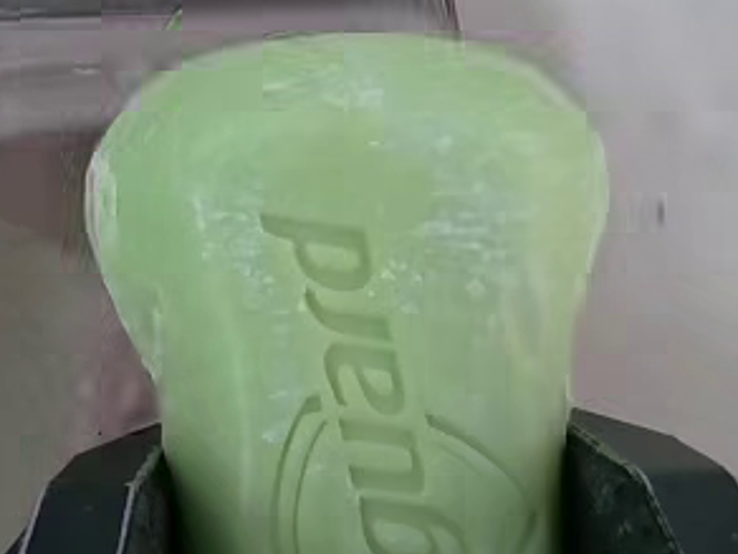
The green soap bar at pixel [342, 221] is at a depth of 3 inches.
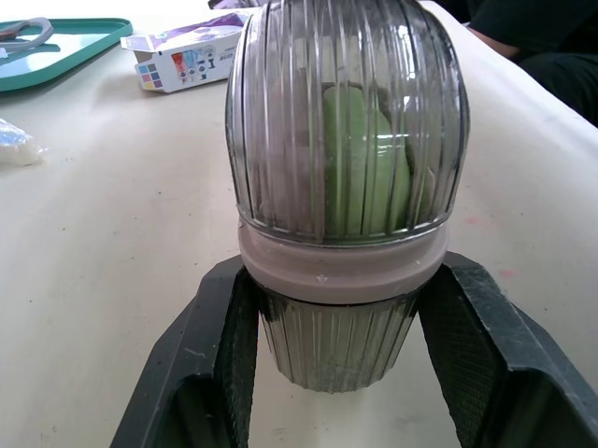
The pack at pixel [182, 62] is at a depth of 12 inches.
